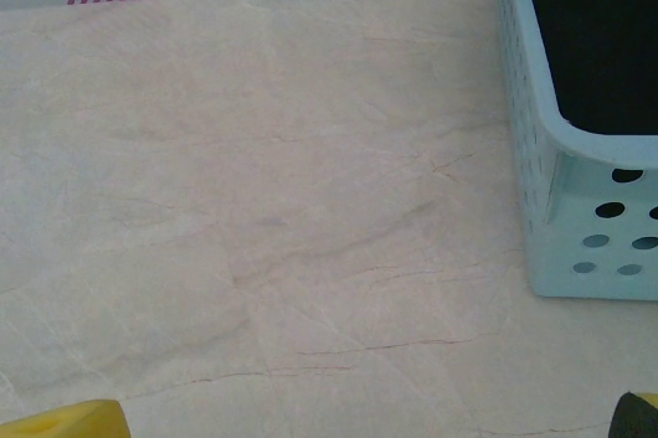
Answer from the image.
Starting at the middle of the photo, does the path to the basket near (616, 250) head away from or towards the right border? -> Towards
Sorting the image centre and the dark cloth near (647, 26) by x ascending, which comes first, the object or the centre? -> The centre
